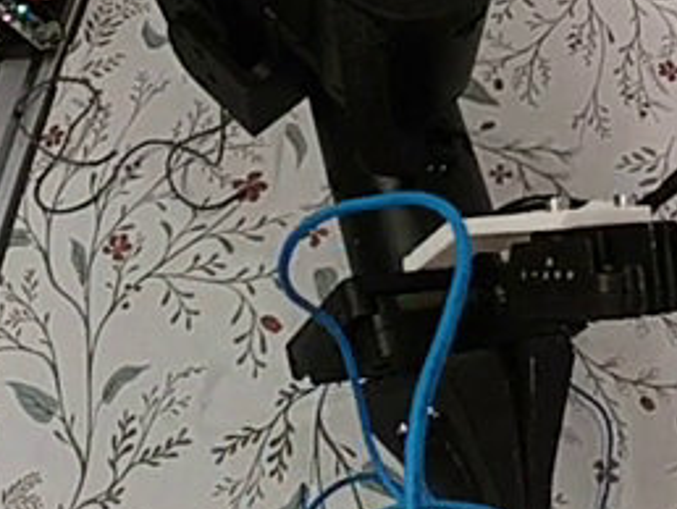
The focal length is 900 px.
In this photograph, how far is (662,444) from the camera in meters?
0.383

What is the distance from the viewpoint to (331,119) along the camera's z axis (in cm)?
33.5

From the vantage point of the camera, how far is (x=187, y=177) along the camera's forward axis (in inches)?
19.06

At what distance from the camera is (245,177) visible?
48.0 centimetres

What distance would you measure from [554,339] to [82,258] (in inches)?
10.63

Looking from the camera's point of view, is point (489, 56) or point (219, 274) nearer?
point (219, 274)

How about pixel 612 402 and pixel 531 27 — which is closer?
pixel 612 402

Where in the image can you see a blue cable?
[452, 326]

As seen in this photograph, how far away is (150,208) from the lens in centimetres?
47.5

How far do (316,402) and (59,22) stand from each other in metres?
0.304

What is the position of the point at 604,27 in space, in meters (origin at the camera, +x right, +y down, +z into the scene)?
(0.161, -0.137, 0.514)

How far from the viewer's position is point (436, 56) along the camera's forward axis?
0.894 feet

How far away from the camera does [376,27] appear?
0.261 metres

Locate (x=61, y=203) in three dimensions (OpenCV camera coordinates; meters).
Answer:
(-0.154, -0.026, 0.482)

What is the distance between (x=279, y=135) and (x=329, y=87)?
19.3 centimetres

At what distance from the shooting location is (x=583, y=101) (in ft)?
1.597

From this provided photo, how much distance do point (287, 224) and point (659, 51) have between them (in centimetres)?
24.5

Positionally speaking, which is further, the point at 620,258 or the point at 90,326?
the point at 90,326
